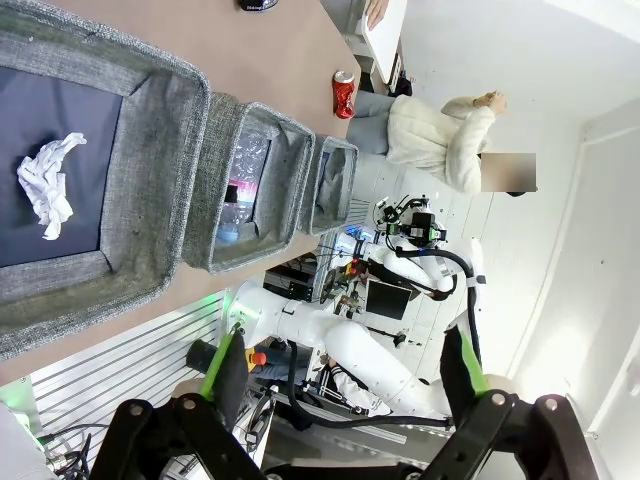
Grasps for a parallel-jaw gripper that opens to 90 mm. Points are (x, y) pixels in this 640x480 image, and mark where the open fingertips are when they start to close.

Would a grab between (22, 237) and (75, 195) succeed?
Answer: Yes

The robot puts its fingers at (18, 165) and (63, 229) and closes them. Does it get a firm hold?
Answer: Yes

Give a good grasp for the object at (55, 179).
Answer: [[15, 232], [73, 155]]

